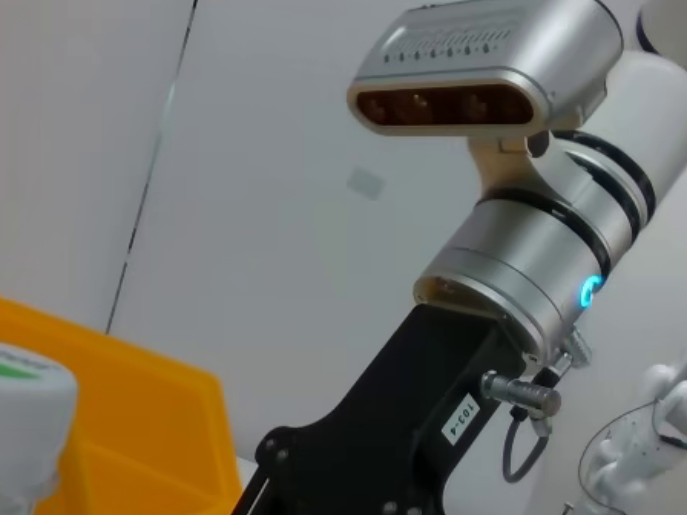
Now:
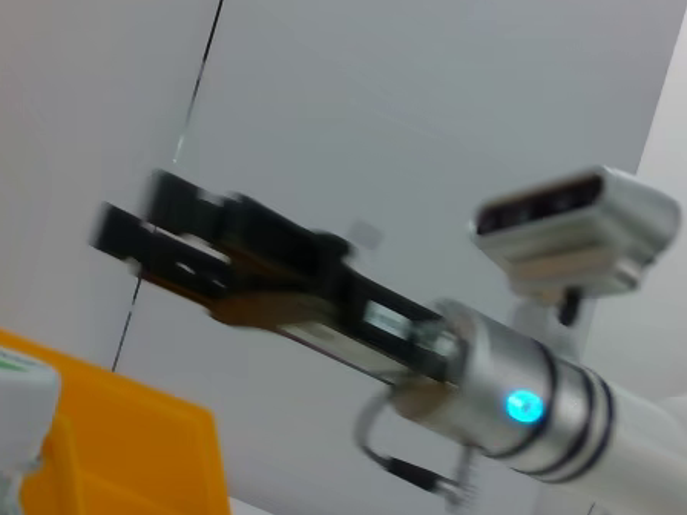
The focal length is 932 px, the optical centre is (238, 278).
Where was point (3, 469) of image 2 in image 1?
[12, 495]
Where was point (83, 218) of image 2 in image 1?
[74, 174]
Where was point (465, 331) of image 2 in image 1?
moved
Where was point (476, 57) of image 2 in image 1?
out of view
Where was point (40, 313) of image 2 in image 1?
[33, 274]
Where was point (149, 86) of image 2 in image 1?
[138, 32]
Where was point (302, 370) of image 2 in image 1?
[304, 325]
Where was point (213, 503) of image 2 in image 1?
[222, 472]
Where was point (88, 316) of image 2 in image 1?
[82, 275]
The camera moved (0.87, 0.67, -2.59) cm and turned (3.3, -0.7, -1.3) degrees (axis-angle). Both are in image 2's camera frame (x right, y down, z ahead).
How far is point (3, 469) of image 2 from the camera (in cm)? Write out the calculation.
In image 1: (12, 495)
Lens distortion: small
Without the rotation = (12, 495) rotated by (-3.3, 0.7, 1.3) degrees = (15, 547)
Parallax in y = 547 - 469 = 78 px
Pixels from centre = 547 - 278 = 269 px
Depth = (focal length * move down - pixels from centre * move ahead) / parallax = (932 * 0.67 - 269 * (-2.59)) / 78 = (624.44 - (-696.71)) / 78 = 1321.15 / 78 = 16.9 cm
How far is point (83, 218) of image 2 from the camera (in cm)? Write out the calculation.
In image 1: (74, 174)
Lens distortion: small
Without the rotation = (74, 174) rotated by (-3.3, 0.7, 1.3) degrees = (88, 225)
Parallax in y = 225 - 218 = 7 px, too small to triangulate
Depth ≈ 74.4 cm
